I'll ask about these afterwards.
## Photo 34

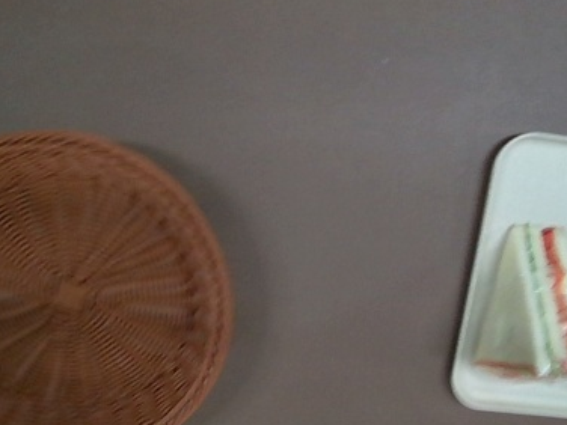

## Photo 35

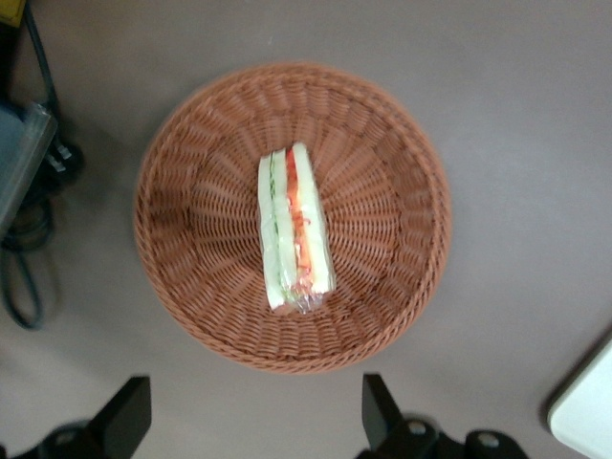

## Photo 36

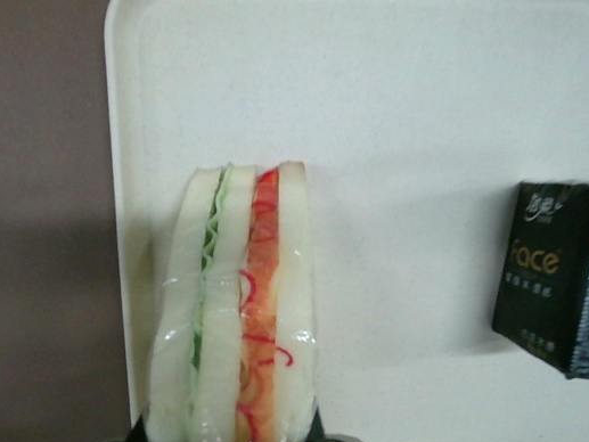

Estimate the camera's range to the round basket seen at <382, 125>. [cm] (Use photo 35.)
About 33.3cm
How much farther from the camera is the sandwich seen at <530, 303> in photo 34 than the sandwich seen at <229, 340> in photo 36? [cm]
40.7cm
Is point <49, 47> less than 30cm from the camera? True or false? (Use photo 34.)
False
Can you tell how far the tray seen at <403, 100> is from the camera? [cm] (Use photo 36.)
About 20.0cm
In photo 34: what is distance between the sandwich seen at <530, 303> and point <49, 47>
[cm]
About 48.4cm
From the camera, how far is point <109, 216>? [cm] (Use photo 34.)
About 52.0cm
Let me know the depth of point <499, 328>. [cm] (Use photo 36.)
About 20.9cm
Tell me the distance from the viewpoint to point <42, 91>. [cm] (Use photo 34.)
About 51.9cm
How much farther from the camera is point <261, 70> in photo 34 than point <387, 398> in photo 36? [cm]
31.2cm
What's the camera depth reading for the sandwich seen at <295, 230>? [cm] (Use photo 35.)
About 28.9cm
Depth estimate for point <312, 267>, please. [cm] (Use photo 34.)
About 54.4cm
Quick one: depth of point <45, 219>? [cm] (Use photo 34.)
About 52.1cm
